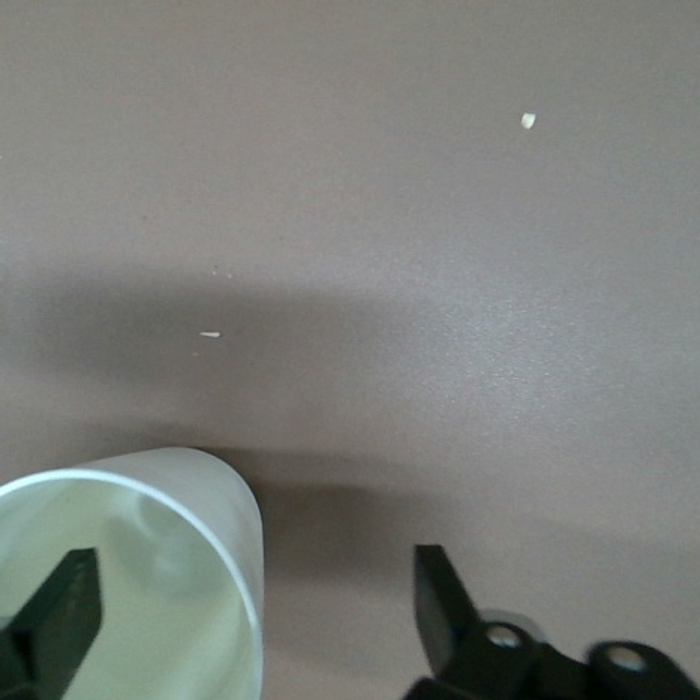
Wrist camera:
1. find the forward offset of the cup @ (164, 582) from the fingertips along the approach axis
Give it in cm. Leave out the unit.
3.4
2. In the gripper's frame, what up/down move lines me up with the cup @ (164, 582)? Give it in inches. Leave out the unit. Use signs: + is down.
1.0
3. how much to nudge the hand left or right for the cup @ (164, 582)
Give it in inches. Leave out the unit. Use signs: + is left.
1.3
